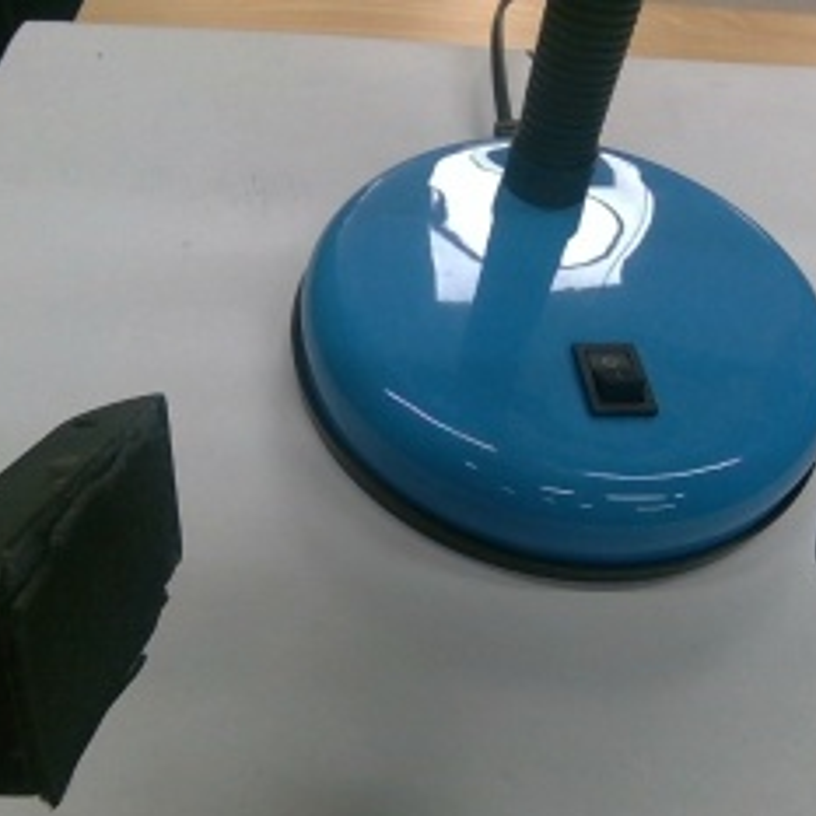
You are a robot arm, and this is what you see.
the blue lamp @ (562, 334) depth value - 18 cm
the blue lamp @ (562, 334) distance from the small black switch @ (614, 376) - 2 cm
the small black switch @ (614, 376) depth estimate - 17 cm
